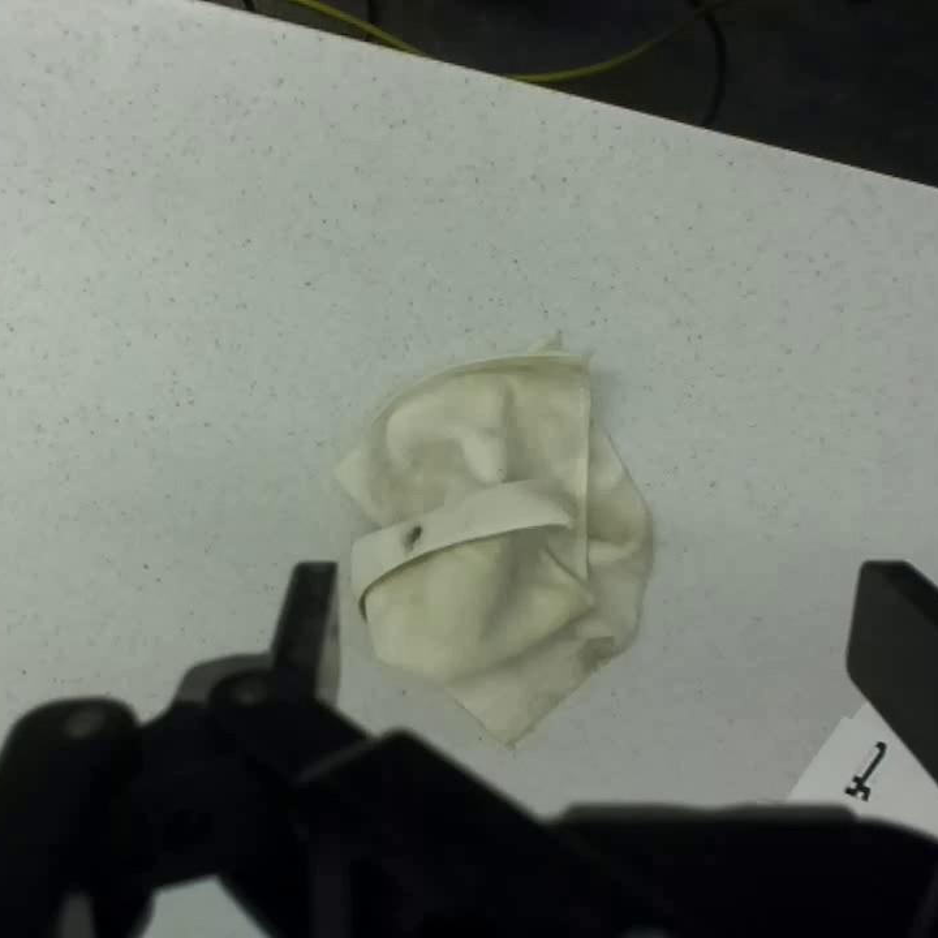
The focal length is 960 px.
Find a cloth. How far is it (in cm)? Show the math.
Position in the image: (503, 562)
Opposite edges: (361, 604), (636, 492)
Apparent size = sqrt((636 - 361)^2 + (604 - 492)^2) = 297 px
True size ≈ 15.7 cm
Depth = focal length * true size / apparent size = 960 * 15.7 / 297 = 50.7 cm
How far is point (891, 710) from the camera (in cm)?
14.7
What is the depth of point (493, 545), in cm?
47.4
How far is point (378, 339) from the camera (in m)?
0.478
